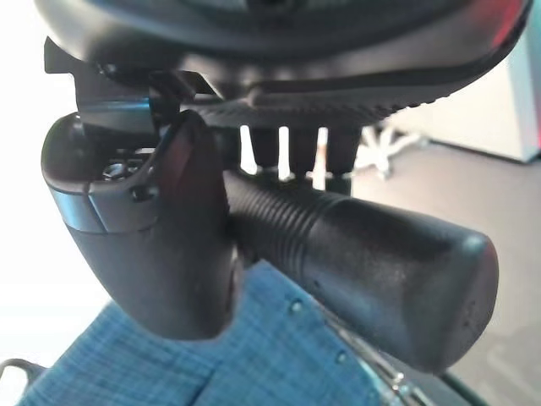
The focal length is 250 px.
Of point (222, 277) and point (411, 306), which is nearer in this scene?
point (411, 306)

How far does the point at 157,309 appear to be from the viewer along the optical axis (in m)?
0.076

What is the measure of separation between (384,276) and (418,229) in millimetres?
17

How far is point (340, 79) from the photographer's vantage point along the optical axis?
59 mm

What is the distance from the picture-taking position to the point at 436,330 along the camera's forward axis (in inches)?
2.39

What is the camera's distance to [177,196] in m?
0.064

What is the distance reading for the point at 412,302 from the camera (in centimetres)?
6.0

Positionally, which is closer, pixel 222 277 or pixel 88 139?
pixel 88 139

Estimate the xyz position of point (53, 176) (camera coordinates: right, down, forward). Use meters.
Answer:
(-0.050, -0.008, 0.060)

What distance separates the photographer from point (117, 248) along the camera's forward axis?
0.209 ft

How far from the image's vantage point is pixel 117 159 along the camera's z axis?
64 mm

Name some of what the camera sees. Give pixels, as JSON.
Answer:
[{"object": "grips", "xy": [364, 254]}]

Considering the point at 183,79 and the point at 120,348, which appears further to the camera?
the point at 120,348

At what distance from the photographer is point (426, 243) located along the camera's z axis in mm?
65

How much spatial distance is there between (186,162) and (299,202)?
0.131ft

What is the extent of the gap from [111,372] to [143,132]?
0.119 m

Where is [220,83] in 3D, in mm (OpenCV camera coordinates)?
(-12, -31, 63)

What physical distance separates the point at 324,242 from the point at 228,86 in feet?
0.163
